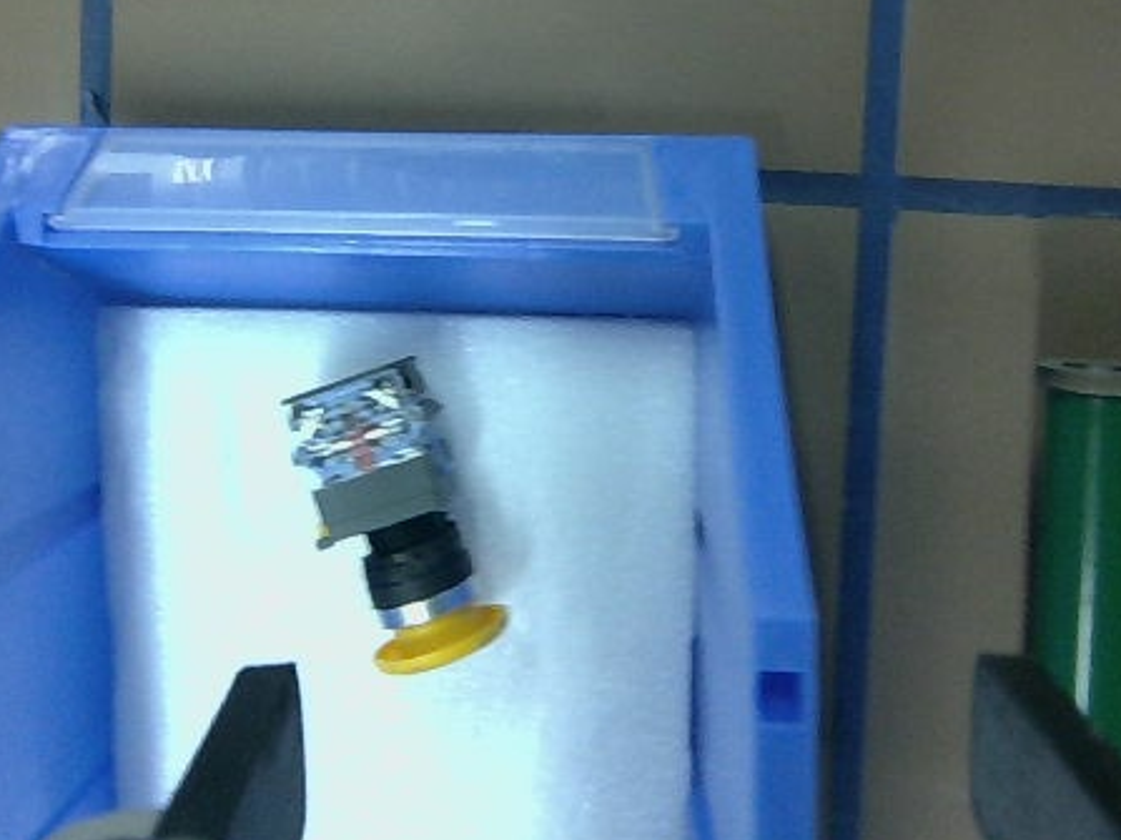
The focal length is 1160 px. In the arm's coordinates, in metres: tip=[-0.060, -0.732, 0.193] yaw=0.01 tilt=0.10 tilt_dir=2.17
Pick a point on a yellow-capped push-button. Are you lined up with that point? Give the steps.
Yellow-capped push-button: pixel (387, 527)
Where the gripper would land: (621, 462)
Error right in the picture: about -0.061 m
Error up in the picture: about -0.011 m
Picture right, in the arm's axes = (cos(yaw), sin(yaw)) = (cos(0.01), sin(0.01)) = (1.000, 0.010)
Picture up, in the arm's axes = (-sin(yaw), cos(yaw)) = (-0.010, 1.000)
Move = error right * picture right + error up * picture up = -0.061 * (1.000, 0.010) + (-0.011) * (-0.010, 1.000) = (-0.061, -0.012) m
New position = tip + move = (-0.060, -0.732) + (-0.061, -0.012) = (-0.121, -0.744) m
Length of the move = sqrt((-0.061)^2 + (-0.012)^2) = 0.062 m
Lined up (within 0.02 m)? 0.062 >= 0.02, so no
